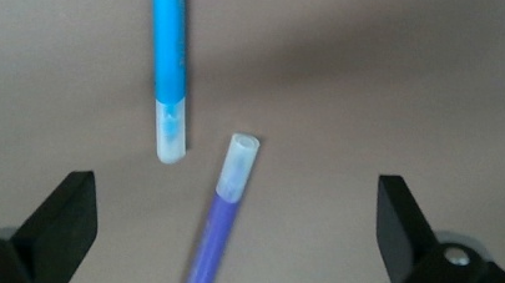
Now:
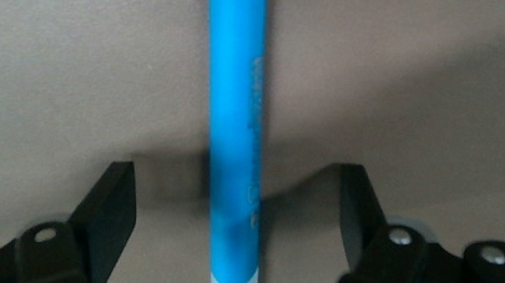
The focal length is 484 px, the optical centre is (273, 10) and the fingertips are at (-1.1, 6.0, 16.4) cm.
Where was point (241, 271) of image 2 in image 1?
[174, 93]
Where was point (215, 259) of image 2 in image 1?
[158, 87]
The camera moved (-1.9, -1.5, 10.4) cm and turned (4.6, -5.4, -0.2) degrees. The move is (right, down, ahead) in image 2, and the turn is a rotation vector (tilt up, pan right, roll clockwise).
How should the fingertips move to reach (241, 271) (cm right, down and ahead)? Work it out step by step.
Same point in image 1: (174, 93)
Lens distortion: small
Corrected for the turn = (174, 93) rotated by (-4.6, 5.4, 0.2) degrees = (219, 132)
Parallax in y = 132 - 271 = -139 px
Pixels from centre = 132 - 10 = 122 px
Depth = (focal length * move down - pixels from centre * move ahead) / parallax = (484 * (-1.5) - 122 * 10.4) / (-139) = (-726 - 1268.8) / (-139) = -1994.8 / (-139) = 14.4 cm
Right of the camera = (x - centre x) * depth / focal length = (241 - 273) * 14.4 / 484 = -1.0 cm
Down from the camera = (y - centre y) * depth / focal length = (271 - 10) * 14.4 / 484 = 7.8 cm
From the fingertips = (right, down, depth) - fingertips = (-1.0, 7.8, 14.4) - (-1.1, 6.0, 16.4) = (0.1, 1.8, -2.0) cm
Between the fingers? maybe
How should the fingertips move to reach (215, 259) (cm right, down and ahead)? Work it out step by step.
Same point in image 1: (158, 87)
Lens distortion: small
Corrected for the turn = (158, 87) rotated by (-4.6, 5.4, 0.2) degrees = (204, 125)
Parallax in y = 125 - 259 = -134 px
Pixels from centre = 125 - 10 = 115 px
Depth = (focal length * move down - pixels from centre * move ahead) / parallax = (484 * (-1.5) - 115 * 10.4) / (-134) = (-726 - 1196) / (-134) = -1922 / (-134) = 14.3 cm
Right of the camera = (x - centre x) * depth / focal length = (215 - 273) * 14.3 / 484 = -1.7 cm
Down from the camera = (y - centre y) * depth / focal length = (259 - 10) * 14.3 / 484 = 7.4 cm
From the fingertips = (right, down, depth) - fingertips = (-1.7, 7.4, 14.3) - (-1.1, 6.0, 16.4) = (-0.6, 1.4, -2.1) cm
Between the fingers? maybe
